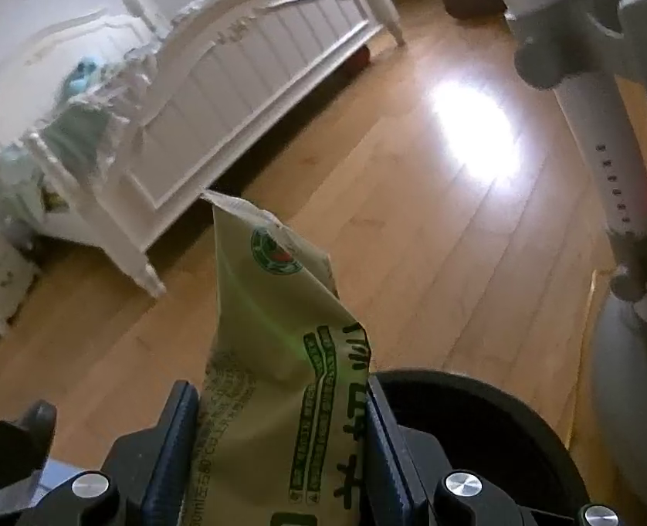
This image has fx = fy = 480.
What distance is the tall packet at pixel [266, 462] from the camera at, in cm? 9.8 centimeters.
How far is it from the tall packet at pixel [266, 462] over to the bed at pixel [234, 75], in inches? 72.8 inches.
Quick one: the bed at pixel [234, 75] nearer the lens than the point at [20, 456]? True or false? False.
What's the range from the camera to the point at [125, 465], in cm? 8.1 centimeters.
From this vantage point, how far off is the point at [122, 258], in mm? 1493 millimeters.
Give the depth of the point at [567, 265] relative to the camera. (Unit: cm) 89.9 centimeters.
